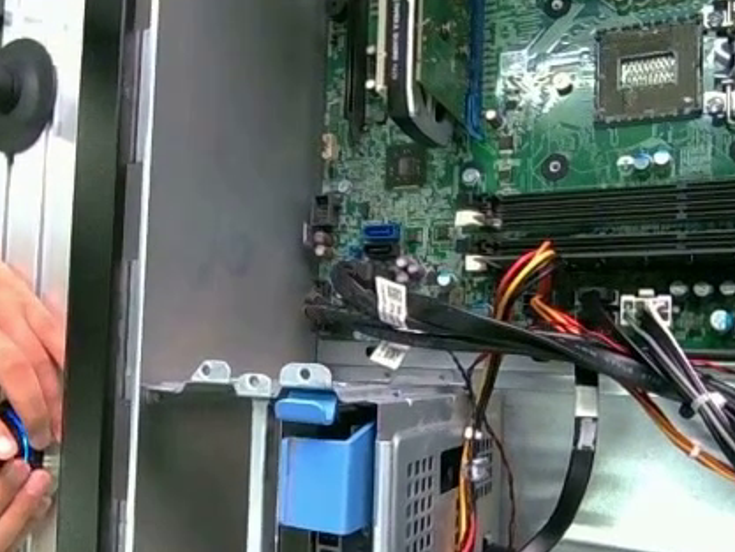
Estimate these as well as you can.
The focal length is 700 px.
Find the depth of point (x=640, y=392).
267 mm.
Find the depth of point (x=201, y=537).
273 mm.
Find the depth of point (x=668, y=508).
299 mm.
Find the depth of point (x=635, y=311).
275 mm.
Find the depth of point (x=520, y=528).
323 mm.
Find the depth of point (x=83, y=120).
230 mm.
